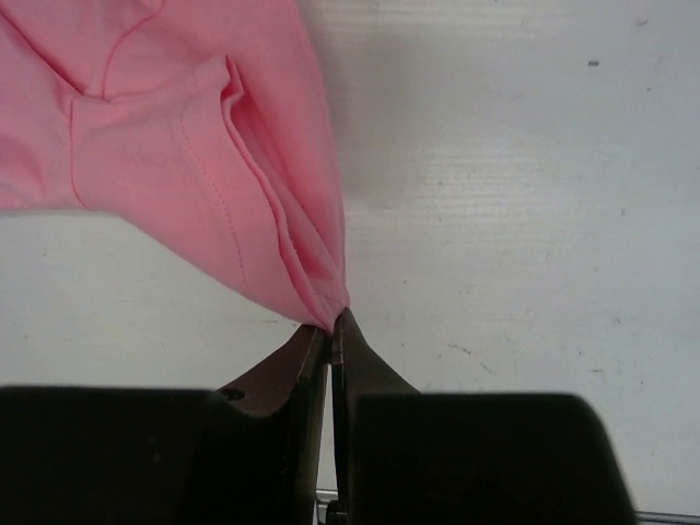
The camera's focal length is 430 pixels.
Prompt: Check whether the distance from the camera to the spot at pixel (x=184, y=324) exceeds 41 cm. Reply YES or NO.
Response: NO

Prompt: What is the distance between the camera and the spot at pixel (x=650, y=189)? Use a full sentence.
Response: The spot at pixel (x=650, y=189) sits 20.6 cm from the camera.

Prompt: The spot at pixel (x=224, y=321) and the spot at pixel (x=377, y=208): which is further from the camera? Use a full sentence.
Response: Comparing how far the spot at pixel (x=224, y=321) and the spot at pixel (x=377, y=208) are from the camera, the farther is the spot at pixel (x=224, y=321).

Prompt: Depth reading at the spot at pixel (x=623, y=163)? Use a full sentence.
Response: The camera is separated from the spot at pixel (x=623, y=163) by 20.1 cm.

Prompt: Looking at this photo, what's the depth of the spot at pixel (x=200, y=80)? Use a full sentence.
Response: Looking through the camera, the spot at pixel (x=200, y=80) is about 18.4 cm away.

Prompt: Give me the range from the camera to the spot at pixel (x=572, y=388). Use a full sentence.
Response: The image puts the spot at pixel (x=572, y=388) at a depth of 26.5 cm.

